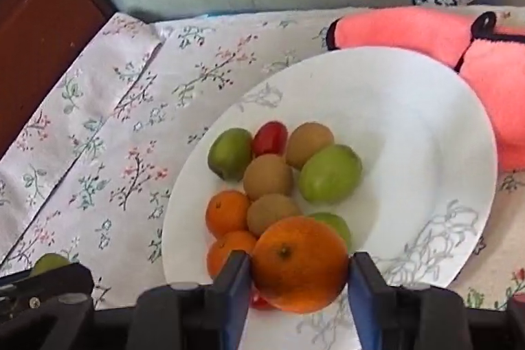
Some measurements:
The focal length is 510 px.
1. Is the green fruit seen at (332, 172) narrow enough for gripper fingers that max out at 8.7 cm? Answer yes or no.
Yes
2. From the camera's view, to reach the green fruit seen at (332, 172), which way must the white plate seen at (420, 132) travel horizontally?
Left
